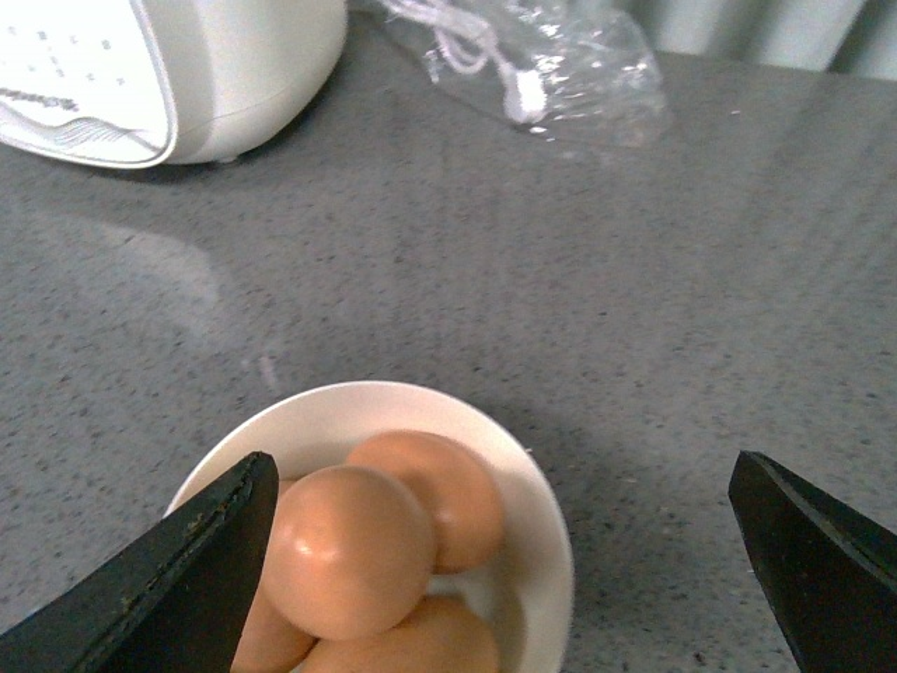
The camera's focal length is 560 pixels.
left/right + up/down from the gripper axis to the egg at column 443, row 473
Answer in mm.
Go 10 millimetres left and 52 millimetres down.
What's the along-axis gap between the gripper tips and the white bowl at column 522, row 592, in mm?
Around 31 millimetres forward.
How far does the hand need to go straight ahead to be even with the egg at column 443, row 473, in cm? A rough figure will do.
5 centimetres from the fingertips.
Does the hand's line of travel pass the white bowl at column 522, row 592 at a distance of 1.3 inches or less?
no
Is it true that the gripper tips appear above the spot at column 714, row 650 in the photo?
Yes.
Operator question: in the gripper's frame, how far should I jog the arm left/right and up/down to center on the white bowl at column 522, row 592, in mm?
It's 14 millimetres right and 77 millimetres down.
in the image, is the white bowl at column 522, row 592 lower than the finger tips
Yes.
